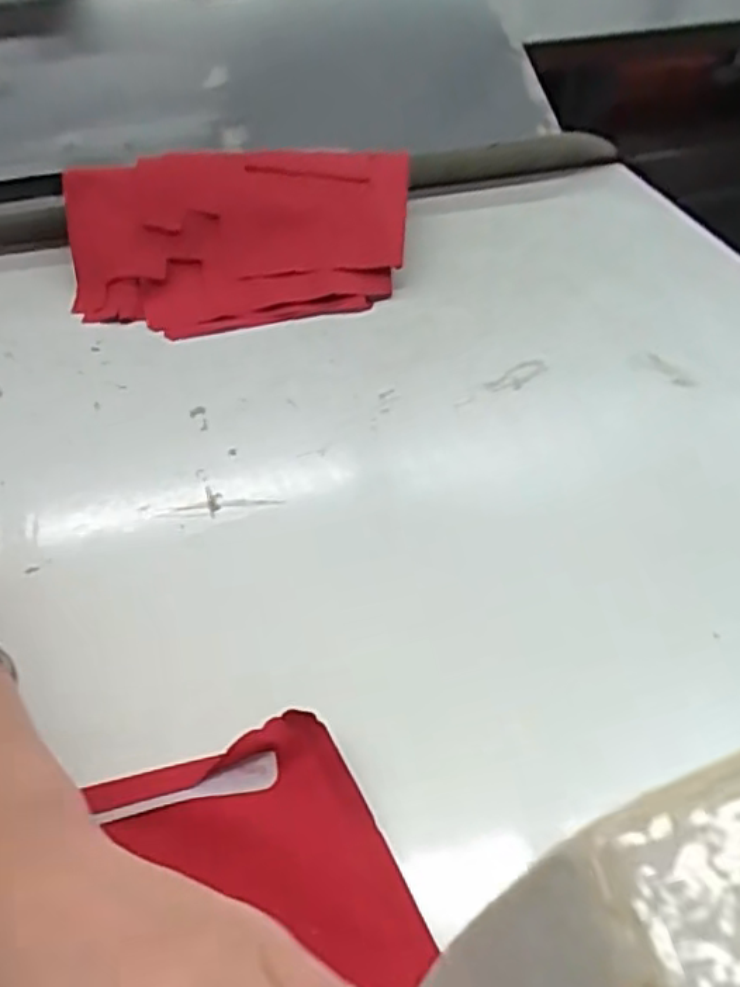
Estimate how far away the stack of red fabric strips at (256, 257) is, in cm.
49.9
